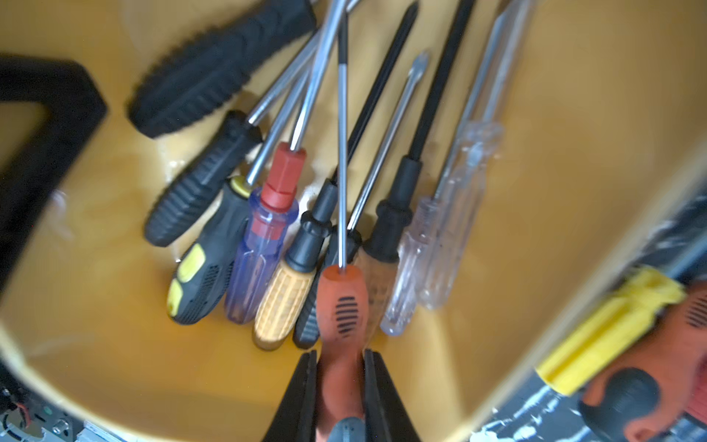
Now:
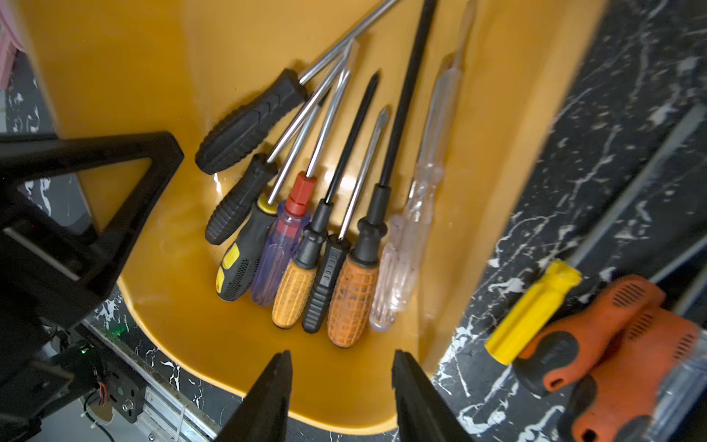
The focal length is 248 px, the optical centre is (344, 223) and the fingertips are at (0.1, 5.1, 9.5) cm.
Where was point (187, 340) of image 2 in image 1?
[124, 396]
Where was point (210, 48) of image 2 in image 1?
out of view
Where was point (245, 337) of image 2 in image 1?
[215, 367]
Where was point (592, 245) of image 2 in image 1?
[700, 250]
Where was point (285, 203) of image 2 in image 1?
[261, 193]
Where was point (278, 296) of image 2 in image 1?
[264, 311]
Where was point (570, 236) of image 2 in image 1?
[663, 234]
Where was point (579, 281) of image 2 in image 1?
[680, 297]
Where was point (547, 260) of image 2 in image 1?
[625, 266]
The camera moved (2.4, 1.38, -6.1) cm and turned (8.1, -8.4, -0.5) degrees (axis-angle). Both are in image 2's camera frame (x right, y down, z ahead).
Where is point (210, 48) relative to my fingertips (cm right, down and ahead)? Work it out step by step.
Same point in image 1: out of view, so can't triangulate
Estimated depth ≈ 15.4 cm
Right of the camera ≈ -8.3 cm
Down from the camera ≈ -10.2 cm
From the fingertips = (right, down, depth) - fingertips = (-8.3, -10.2, 15.4) - (0.1, 5.1, 9.5) = (-8.4, -15.3, 5.9) cm
Between the fingers? no
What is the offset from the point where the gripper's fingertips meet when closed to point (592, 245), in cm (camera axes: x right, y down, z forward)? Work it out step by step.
Same point in image 1: (700, 250)
Lens distortion: small
With the camera's turn undone = (700, 250) rotated by (-8.1, 8.4, 0.5) degrees = (858, 304)
Parallax in x = 858 - 592 = 266 px
Pixels from centre = 858 - 344 = 514 px
Depth = (focal length × move right - pixels from centre × move ahead) / parallax = (248 × 2.4 - 514 × (-6.1)) / 266 = (595.2 - (-3135.4)) / 266 = 3730.6 / 266 = 14.0 cm
Right of the camera = (x - centre x) × depth / focal length = (592 - 344) × 14.0 / 248 = 14.0 cm
Down from the camera = (y - centre y) × depth / focal length = (245 - 223) × 14.0 / 248 = 1.2 cm
From the fingertips = (right, down, depth) - fingertips = (14.0, 1.2, 14.0) - (0.1, 5.1, 9.5) = (13.9, -3.9, 4.5) cm
Between the fingers? no
